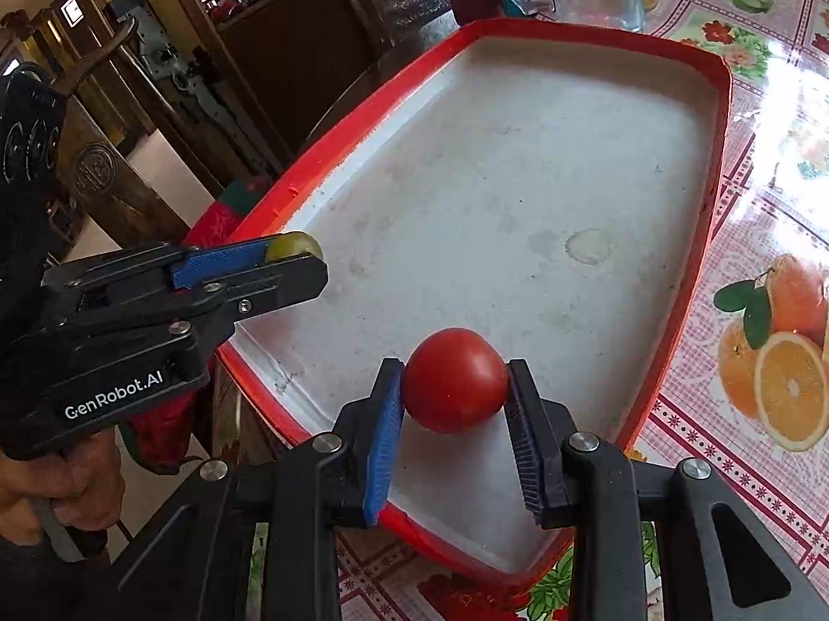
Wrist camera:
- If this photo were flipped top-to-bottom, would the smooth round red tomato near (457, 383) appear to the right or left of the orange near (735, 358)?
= left
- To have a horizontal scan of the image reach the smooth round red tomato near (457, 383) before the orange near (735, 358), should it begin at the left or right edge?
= left
